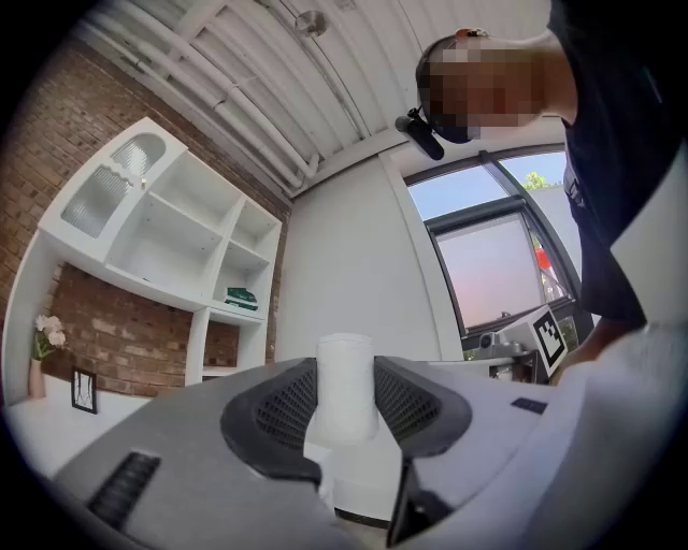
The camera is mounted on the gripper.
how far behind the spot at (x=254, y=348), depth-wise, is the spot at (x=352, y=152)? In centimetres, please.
about 71.6 cm
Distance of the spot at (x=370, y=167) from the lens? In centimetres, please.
about 142.7 cm
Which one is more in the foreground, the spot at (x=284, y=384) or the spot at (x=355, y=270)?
the spot at (x=284, y=384)
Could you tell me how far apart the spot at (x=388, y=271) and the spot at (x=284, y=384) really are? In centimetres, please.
about 90.1 cm
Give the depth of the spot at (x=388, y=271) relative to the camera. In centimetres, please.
about 92.3 cm
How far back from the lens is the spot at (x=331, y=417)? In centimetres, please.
about 8.9 cm
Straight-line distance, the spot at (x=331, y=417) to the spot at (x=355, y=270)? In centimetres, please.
about 95.8 cm
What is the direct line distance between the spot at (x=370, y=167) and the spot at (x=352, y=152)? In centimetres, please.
about 26.0 cm
